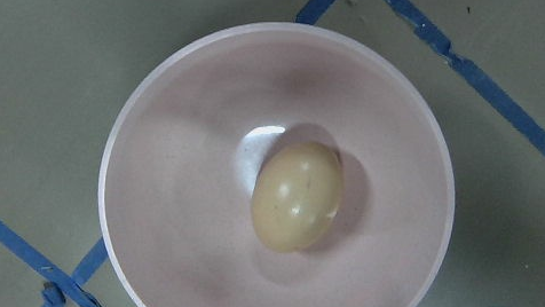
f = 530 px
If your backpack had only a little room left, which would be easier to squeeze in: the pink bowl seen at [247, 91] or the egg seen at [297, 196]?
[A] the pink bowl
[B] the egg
[B]
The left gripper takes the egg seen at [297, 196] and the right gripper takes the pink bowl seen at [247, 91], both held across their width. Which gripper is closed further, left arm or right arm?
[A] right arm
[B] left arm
[B]
